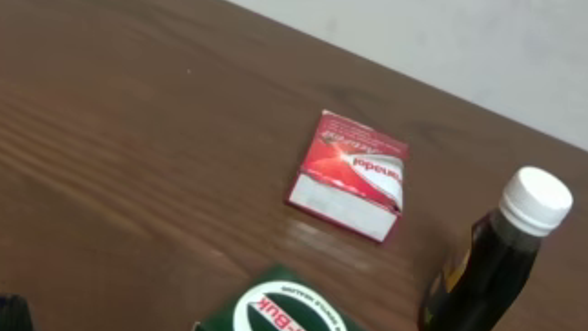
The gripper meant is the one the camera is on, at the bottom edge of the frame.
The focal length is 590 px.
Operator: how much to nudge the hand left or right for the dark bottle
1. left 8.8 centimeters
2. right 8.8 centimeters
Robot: 2
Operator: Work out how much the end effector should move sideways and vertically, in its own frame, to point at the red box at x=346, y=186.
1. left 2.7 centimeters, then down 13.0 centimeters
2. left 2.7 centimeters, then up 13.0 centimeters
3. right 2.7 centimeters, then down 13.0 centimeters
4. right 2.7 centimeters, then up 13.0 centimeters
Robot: 3
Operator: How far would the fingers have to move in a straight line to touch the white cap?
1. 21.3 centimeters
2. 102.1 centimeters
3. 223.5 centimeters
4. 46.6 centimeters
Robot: 1
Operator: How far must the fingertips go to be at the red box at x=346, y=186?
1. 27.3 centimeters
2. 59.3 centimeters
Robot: 1
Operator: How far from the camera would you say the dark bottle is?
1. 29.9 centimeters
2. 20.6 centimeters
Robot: 1
